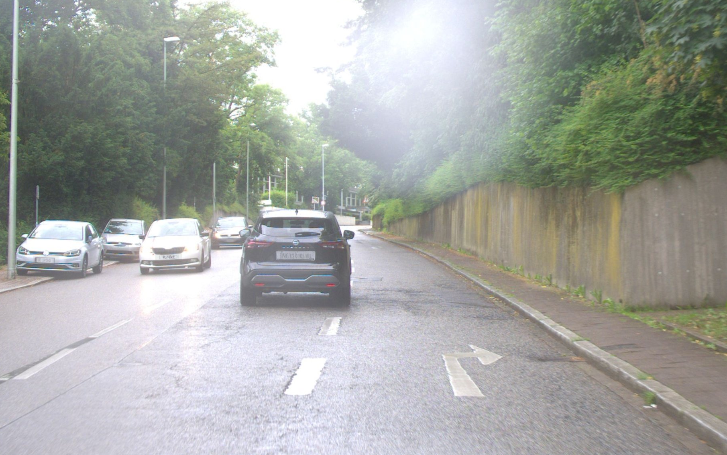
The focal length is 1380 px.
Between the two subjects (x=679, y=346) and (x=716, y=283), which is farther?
(x=716, y=283)

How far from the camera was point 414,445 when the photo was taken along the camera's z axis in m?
9.04

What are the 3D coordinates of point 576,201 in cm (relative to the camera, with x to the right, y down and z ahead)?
(395, -48, 2559)

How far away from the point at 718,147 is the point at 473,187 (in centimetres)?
2966

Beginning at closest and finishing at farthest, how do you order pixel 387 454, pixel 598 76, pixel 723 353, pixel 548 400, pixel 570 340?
pixel 387 454, pixel 548 400, pixel 723 353, pixel 570 340, pixel 598 76

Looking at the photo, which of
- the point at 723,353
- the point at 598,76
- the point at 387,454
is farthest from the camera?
the point at 598,76

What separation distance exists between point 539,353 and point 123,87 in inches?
1430

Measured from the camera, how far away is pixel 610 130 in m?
20.2

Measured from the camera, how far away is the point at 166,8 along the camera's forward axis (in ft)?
236

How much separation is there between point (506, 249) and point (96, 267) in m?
11.5

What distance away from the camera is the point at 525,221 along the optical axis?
34665 mm

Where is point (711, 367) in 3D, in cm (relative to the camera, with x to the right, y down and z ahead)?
(320, 129, 1269)

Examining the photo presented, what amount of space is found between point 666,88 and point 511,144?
11.3 m

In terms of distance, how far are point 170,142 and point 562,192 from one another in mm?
40348

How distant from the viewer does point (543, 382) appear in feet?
41.4

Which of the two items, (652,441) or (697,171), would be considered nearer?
(652,441)

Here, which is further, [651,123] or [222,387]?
[651,123]

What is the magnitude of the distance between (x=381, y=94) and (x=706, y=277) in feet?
182

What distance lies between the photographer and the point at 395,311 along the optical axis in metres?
21.8

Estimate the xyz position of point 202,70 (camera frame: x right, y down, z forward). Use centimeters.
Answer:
(-893, -867, 7640)

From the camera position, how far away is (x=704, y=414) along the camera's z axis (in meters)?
9.95

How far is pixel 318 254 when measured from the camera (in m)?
21.7

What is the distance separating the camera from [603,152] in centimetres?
2007
